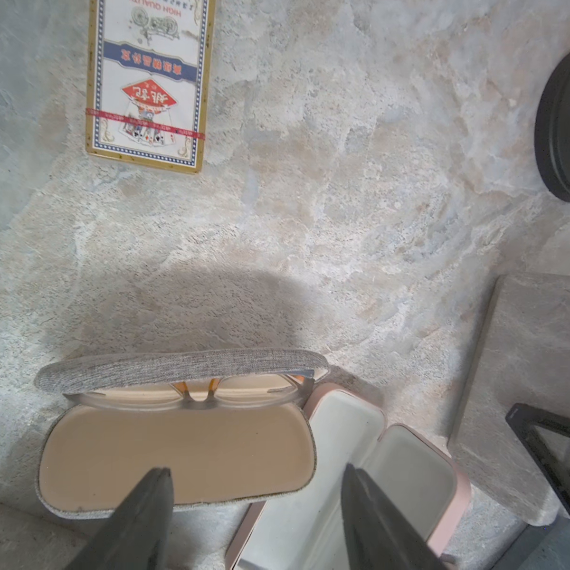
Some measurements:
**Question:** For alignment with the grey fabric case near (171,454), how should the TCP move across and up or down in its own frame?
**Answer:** The in-plane displacement from the gripper axis to the grey fabric case near (171,454) amounts to 2.0 in left and 2.9 in down.

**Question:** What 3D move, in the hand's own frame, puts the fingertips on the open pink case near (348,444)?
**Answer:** Measured from the fingertips in the gripper's frame, the open pink case near (348,444) lies 2.8 in right, 4.8 in down and 4.5 in forward.

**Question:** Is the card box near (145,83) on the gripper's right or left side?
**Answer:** Horizontally, the card box near (145,83) is offset from the gripper to the left.

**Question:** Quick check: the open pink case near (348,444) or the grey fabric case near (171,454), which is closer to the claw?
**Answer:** The hand is nearer to either the open pink case near (348,444) or the grey fabric case near (171,454), and that one is the grey fabric case.

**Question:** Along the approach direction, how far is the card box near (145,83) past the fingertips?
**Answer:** For the fingertips to be even with the card box near (145,83), the arm must advance 5.1 in.

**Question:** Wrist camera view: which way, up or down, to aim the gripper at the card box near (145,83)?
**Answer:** To aim directly at the card box near (145,83), the end effector must shift, in its own camera frame, up.

